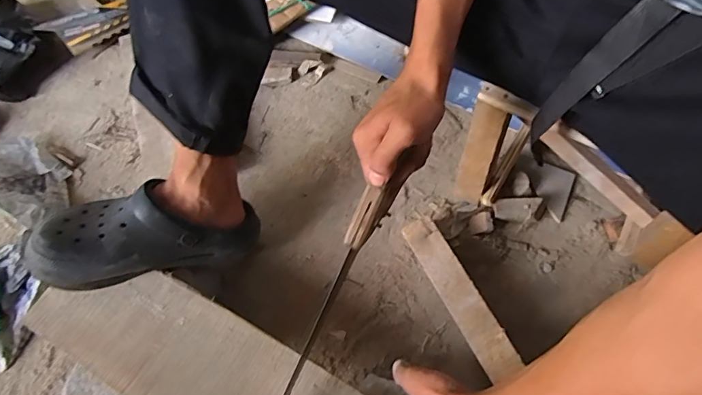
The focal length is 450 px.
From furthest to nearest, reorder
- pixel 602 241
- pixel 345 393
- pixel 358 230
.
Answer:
pixel 602 241
pixel 345 393
pixel 358 230

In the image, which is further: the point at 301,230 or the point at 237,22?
the point at 301,230

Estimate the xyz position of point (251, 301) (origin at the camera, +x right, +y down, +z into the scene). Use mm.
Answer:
(-142, 148, 652)

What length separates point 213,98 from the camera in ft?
1.654

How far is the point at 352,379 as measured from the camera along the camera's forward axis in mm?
606

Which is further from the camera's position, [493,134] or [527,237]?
[527,237]

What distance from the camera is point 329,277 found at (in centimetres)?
66.9

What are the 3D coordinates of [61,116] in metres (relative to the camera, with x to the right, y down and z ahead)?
(-0.521, -0.146, 0.819)

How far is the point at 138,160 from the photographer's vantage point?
767 mm

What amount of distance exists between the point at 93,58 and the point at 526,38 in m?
0.806

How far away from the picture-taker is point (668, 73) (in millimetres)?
316

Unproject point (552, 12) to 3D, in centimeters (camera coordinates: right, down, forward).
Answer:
(16.7, -15.3, 36.8)

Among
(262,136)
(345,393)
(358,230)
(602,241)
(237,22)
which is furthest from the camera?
(262,136)

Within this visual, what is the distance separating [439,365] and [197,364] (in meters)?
0.306

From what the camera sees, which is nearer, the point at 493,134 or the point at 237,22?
the point at 237,22

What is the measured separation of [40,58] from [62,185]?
10.39 inches

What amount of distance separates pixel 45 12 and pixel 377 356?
3.029 feet

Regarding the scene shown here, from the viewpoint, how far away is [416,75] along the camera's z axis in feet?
1.279

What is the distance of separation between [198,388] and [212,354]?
4.0 centimetres

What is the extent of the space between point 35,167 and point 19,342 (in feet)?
0.935

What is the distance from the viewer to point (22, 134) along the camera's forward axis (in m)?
0.798

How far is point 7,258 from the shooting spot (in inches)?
25.96

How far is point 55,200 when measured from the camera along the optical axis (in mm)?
736
